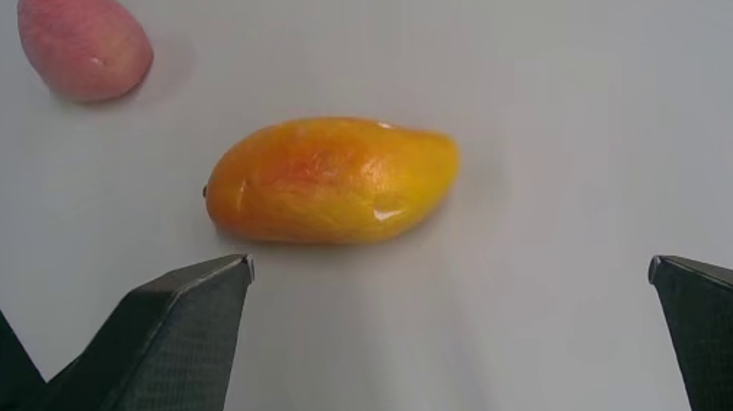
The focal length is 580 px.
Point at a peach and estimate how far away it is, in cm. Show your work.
Pixel: (83, 41)
Endpoints: (38, 71), (120, 6)
Size in the image = √((120 - 38)² + (71 - 6)²) = 105 px
Actual size ≈ 5.3 cm
Distance from the camera = focal length × actual size / size in the image = 580 × 5.3 / 105 = 29.3 cm
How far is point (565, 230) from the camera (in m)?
0.250
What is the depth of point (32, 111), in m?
0.328
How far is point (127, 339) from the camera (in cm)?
6.6
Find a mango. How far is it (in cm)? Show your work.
Pixel: (310, 179)
Endpoints: (210, 180), (453, 180)
Size in the image = 453 - 210 = 243 px
Actual size ≈ 10.1 cm
Distance from the camera = focal length × actual size / size in the image = 580 × 10.1 / 243 = 24.1 cm
